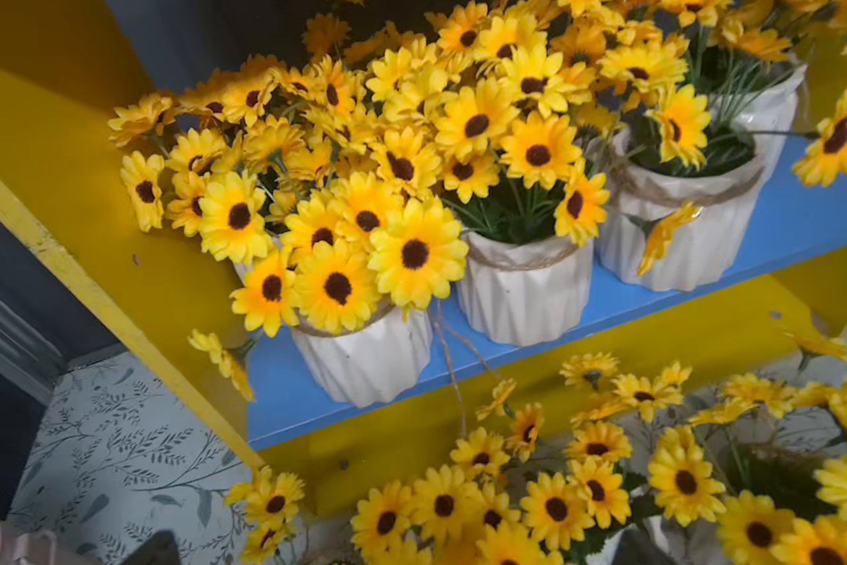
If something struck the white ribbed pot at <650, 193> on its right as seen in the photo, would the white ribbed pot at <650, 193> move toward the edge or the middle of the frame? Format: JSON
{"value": "the middle"}

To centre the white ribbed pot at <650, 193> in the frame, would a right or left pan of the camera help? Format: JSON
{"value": "right"}

